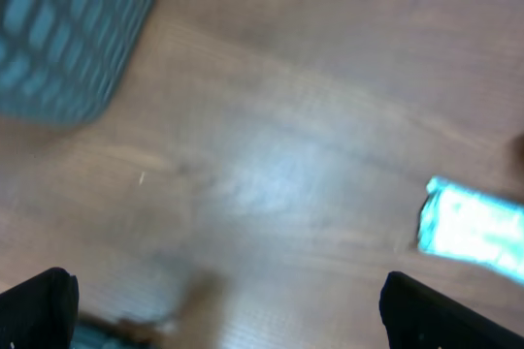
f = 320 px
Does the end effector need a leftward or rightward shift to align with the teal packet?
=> right
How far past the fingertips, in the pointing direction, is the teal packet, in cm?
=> ~22.0 cm
